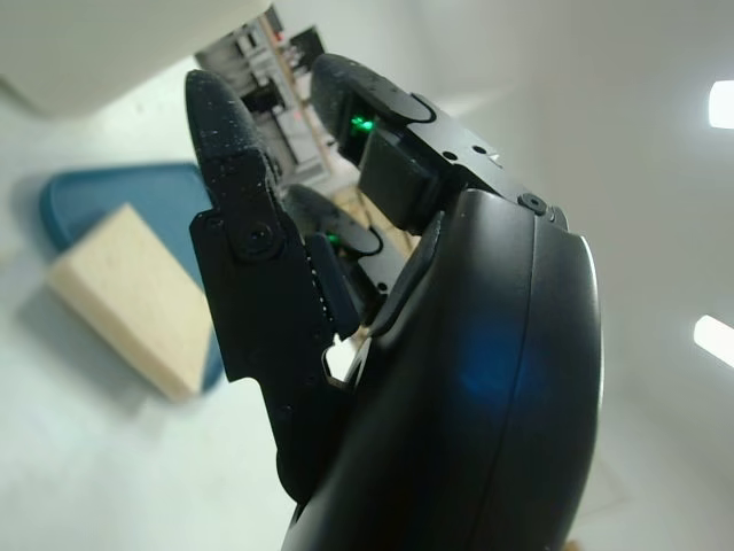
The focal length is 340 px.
Question: i need the depth for the spot at column 110, row 272
A) 12.8in
B) 7.5in
C) 21.9in
Answer: B) 7.5in

Question: i need the depth for the spot at column 29, row 316
A) 3.2in
B) 6.3in
Answer: B) 6.3in

Question: i need the depth for the spot at column 185, row 186
A) 13.5in
B) 19.7in
C) 28.8in
D) 42.1in
Answer: A) 13.5in

